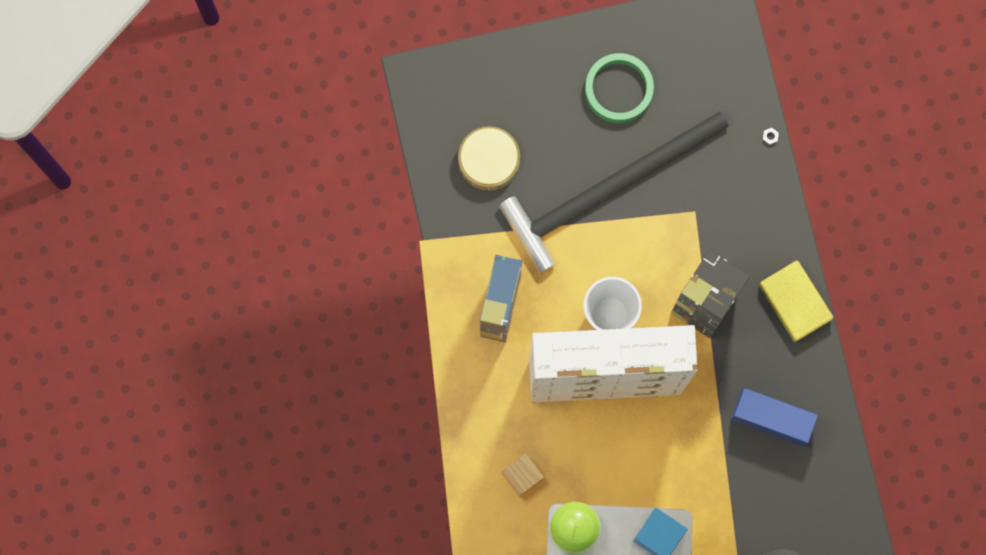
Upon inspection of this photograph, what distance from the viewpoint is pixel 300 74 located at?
439.0cm

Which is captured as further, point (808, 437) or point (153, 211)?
point (153, 211)

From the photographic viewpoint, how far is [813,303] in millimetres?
3494

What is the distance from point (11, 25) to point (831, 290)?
4.711 feet

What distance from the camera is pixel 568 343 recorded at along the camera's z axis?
10.554ft

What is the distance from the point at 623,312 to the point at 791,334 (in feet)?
0.759

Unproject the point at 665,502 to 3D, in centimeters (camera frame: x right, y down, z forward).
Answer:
(23.6, 30.7, 348.2)

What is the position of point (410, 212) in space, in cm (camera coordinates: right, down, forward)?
(-14.0, -11.1, 435.4)

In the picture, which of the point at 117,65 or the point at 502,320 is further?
the point at 117,65

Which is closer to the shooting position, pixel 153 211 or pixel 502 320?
pixel 502 320

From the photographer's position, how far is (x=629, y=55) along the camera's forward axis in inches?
139.83

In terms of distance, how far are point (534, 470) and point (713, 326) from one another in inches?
12.19

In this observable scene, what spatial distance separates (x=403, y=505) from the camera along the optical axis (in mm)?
4279

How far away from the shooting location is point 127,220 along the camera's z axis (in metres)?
4.351

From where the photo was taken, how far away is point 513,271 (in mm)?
3357

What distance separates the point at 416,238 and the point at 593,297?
0.916 m

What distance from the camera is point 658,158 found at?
138.89 inches
